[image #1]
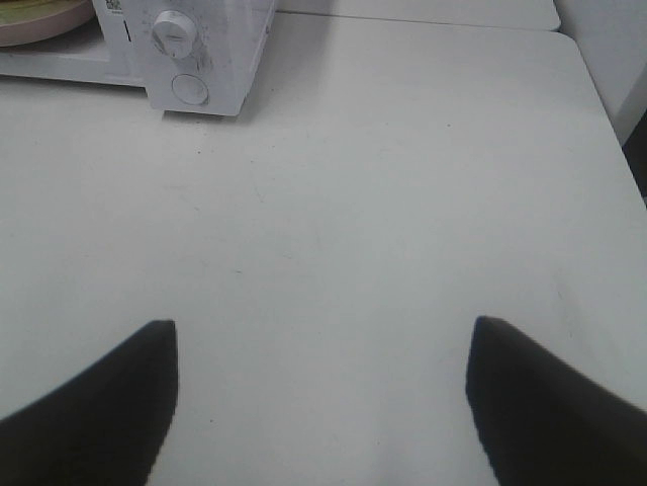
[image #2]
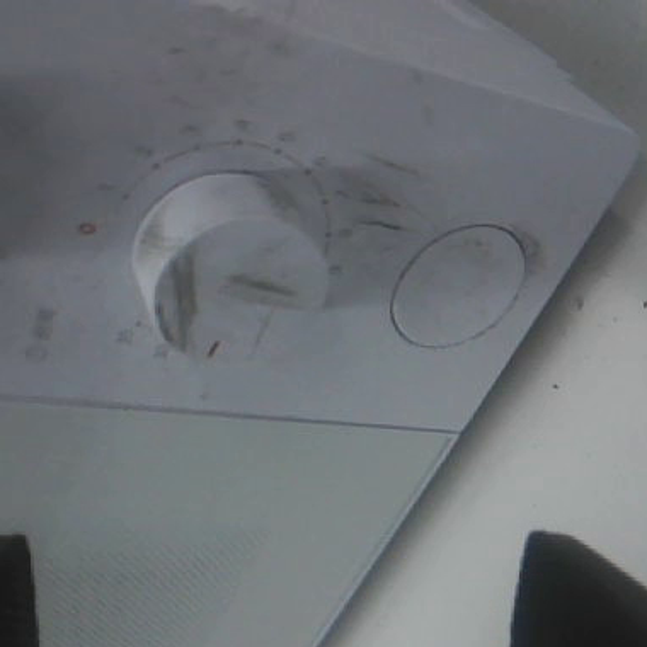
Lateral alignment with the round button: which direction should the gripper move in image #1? left
